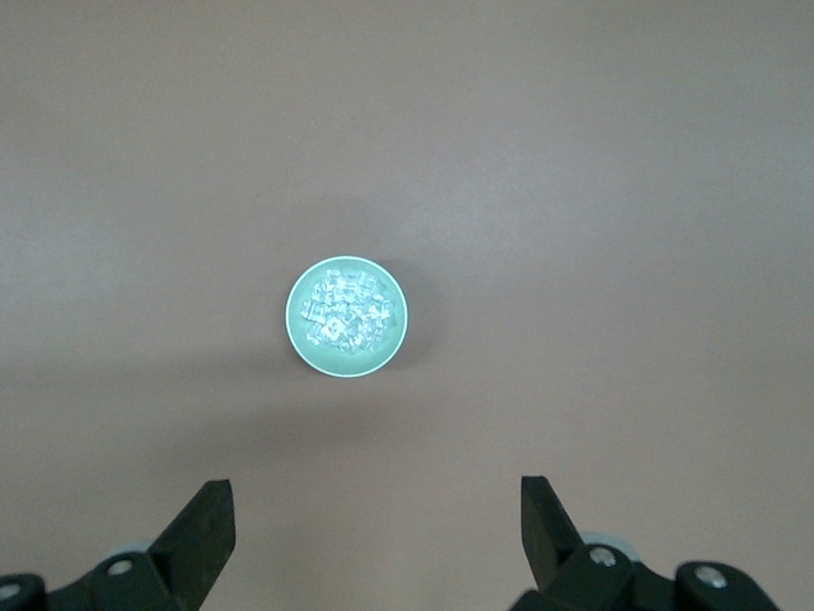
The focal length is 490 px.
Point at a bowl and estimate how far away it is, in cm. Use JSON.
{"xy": [299, 340], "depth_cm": 56.0}
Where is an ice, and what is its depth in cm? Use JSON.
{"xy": [342, 316], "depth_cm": 57.0}
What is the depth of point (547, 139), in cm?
58.7
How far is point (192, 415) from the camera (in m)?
0.600
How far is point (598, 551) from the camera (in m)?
0.105
